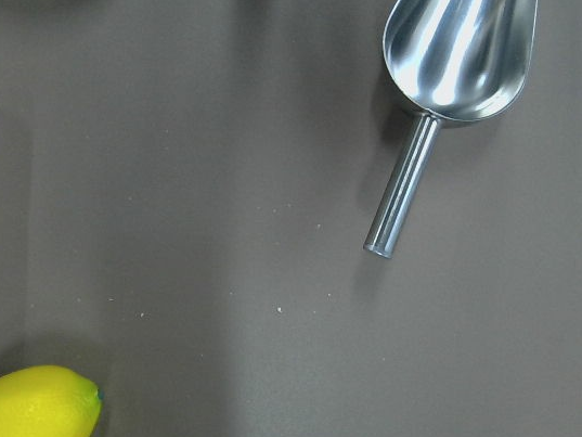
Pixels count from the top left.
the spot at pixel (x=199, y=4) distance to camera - 0.36 m
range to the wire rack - no wire rack visible
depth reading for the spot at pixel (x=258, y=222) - 0.36 m
